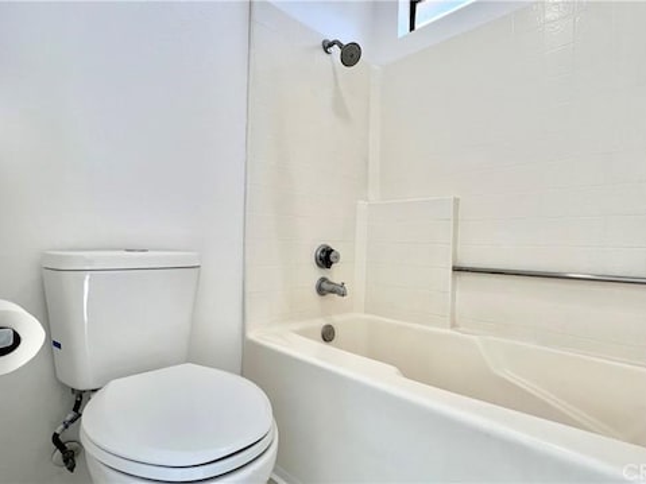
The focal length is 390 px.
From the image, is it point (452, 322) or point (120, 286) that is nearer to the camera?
point (120, 286)

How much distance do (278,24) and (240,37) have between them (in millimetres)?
192

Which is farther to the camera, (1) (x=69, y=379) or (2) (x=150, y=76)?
(2) (x=150, y=76)

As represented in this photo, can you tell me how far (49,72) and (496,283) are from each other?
66.9 inches

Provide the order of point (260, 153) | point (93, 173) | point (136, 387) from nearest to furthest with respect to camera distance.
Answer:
point (136, 387) < point (93, 173) < point (260, 153)

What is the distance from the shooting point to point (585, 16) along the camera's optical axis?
4.60ft

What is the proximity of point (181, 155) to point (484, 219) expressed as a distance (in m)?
1.23

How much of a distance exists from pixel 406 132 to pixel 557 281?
0.99 m

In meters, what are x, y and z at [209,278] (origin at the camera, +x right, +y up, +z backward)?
(-0.43, -0.14, -1.51)

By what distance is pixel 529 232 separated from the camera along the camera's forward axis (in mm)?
1517

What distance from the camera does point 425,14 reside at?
2.05m

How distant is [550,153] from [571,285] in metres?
0.51

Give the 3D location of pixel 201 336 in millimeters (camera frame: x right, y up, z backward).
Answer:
(-446, -350, -1484)

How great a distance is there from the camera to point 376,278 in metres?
1.98

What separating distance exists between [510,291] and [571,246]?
0.29m

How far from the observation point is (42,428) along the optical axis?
1.18 metres

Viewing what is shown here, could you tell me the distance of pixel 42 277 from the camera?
45.7 inches

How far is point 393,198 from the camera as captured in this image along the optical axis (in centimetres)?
200

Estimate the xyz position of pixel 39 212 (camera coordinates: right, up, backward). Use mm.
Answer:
(-799, 84, -1159)

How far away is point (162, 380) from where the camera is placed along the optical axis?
1.06 m

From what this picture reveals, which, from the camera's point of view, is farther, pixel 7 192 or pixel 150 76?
pixel 150 76

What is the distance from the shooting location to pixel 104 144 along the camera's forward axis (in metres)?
1.28

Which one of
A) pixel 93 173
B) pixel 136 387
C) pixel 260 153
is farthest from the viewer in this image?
pixel 260 153
